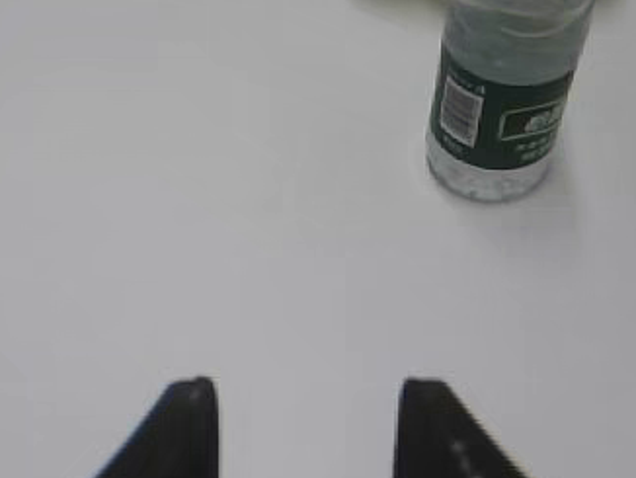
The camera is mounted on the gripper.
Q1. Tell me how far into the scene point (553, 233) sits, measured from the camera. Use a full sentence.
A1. From where the picture was taken, point (553, 233) is about 44.5 centimetres away.

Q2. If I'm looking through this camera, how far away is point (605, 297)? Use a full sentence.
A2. The estimated depth of point (605, 297) from the camera is 42.3 centimetres.

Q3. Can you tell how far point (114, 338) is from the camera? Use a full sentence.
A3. Point (114, 338) lies at roughly 40.6 centimetres from the camera.

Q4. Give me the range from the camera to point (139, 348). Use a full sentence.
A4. Point (139, 348) is at a depth of 40.3 centimetres.

